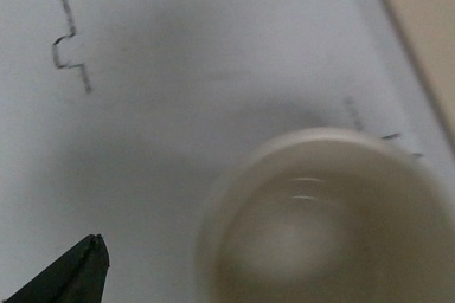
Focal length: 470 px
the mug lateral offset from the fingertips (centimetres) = 3.5 to the right
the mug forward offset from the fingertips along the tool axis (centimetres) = 9.3
